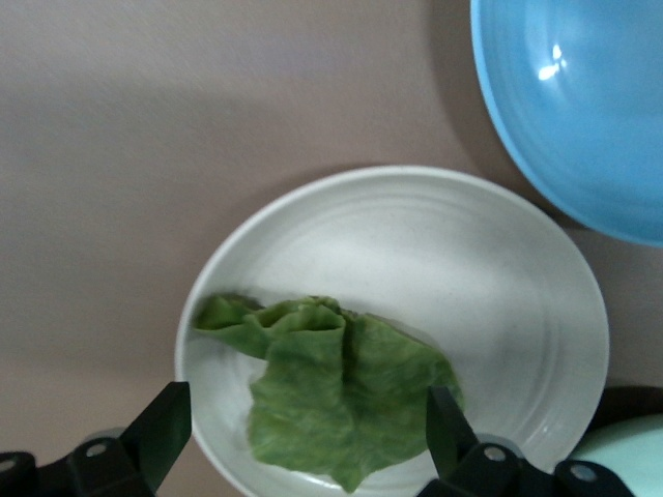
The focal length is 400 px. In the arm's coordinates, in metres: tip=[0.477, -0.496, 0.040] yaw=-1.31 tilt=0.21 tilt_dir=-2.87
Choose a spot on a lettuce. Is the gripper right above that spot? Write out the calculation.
Lettuce: at (332, 398)
Where the gripper would land: (312, 368)
Error right in the picture ≈ 0.009 m
Error up in the picture ≈ -0.018 m
Picture right, in the arm's axes = (cos(yaw), sin(yaw)) = (cos(-1.31), sin(-1.31)) = (0.258, -0.966)
Picture up, in the arm's axes = (-sin(yaw), cos(yaw)) = (0.966, 0.258)
Move = error right * picture right + error up * picture up = 0.009 * (0.258, -0.966) + (-0.018) * (0.966, 0.258) = (-0.015, -0.013) m
New position = tip + move = (0.477, -0.496) + (-0.015, -0.013) = (0.462, -0.509) m
Distance to move = sqrt((-0.015)^2 + (-0.013)^2) = 0.01985 m
Lined up (within 0.02 m)? 0.01985 < 0.02, so yes
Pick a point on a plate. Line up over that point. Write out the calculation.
Plate: at (488, 280)
Where the gripper would land: (312, 368)
Error right in the picture ≈ 0.084 m
Error up in the picture ≈ 0.038 m
Picture right, in the arm's axes = (cos(yaw), sin(yaw)) = (cos(-1.31), sin(-1.31)) = (0.258, -0.966)
Picture up, in the arm's axes = (-sin(yaw), cos(yaw)) = (0.966, 0.258)
Move = error right * picture right + error up * picture up = 0.084 * (0.258, -0.966) + 0.038 * (0.966, 0.258) = (0.058, -0.071) m
New position = tip + move = (0.477, -0.496) + (0.058, -0.071) = (0.535, -0.567) m
Distance to move = sqrt(0.058^2 + (-0.071)^2) = 0.092 m
Lined up to begin with (within 0.02 m)? 0.092 >= 0.02, so no
